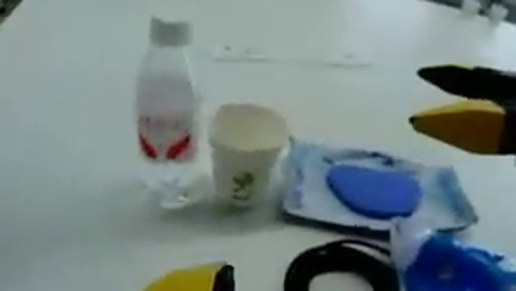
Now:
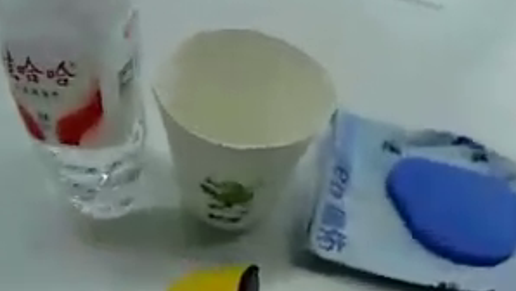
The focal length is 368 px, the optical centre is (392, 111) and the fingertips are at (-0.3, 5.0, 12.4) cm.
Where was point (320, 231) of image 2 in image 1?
[289, 202]
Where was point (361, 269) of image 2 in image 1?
[314, 219]
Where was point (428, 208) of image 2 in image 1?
[352, 191]
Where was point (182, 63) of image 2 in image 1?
[217, 121]
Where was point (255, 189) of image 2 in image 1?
[255, 177]
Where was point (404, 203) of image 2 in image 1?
[337, 188]
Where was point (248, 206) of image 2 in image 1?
[252, 188]
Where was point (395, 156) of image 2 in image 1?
[330, 165]
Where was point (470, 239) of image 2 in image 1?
[380, 205]
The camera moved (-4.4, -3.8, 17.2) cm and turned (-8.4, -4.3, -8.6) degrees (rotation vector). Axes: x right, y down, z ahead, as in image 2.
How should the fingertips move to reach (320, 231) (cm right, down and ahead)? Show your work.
Same point in image 1: (289, 202)
Lens distortion: small
Without the rotation = (289, 202) rotated by (8.4, 4.3, 8.6) degrees = (312, 132)
Shift in y = 132 − 231 = -99 px
Pixels from centre = 132 − 111 = 21 px
Depth = (focal length × move down − pixels from centre × move ahead) / shift = (368 × (-3.8) − 21 × 17.2) / (-99) = (-1398.4 − 361.2) / (-99) = -1759.6 / (-99) = 17.8 cm
Right of the camera ≈ -3.7 cm
Down from the camera ≈ 6.1 cm
Offset = (right, down, depth) − fingertips = (-3.7, 6.1, 17.8) − (-0.3, 5.0, 12.4) = (-3.4, 1.1, 5.4) cm
Would the fingertips close on that exact spot? no
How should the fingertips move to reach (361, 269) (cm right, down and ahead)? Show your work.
Same point in image 1: (314, 219)
Lens distortion: large, but it has little effect on this depth
Without the rotation = (314, 219) rotated by (8.4, 4.3, 8.6) degrees = (334, 151)
Shift in y = 151 − 269 = -118 px
Pixels from centre = 151 − 111 = 40 px
Depth = (focal length × move down − pixels from centre × move ahead) / shift = (368 × (-3.8) − 40 × 17.2) / (-118) = (-1398.4 − 688) / (-118) = -2086.4 / (-118) = 17.7 cm
Right of the camera ≈ -1.6 cm
Down from the camera ≈ 8.2 cm
Offset = (right, down, depth) − fingertips = (-1.6, 8.2, 17.7) − (-0.3, 5.0, 12.4) = (-1.3, 3.2, 5.3) cm
Would the fingertips close on that exact spot? no
